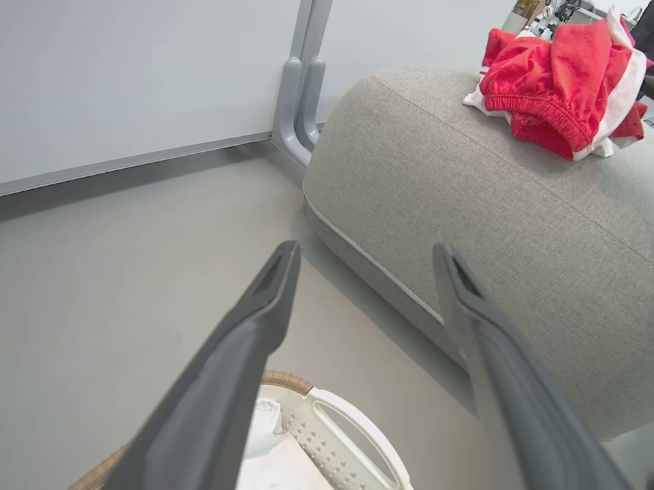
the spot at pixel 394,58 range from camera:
85.8cm.
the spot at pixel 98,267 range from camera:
48.6cm.
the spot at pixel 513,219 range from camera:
34.1cm.
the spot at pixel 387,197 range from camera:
42.3cm.
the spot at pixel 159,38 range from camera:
45.2cm.
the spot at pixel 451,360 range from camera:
54.1cm.
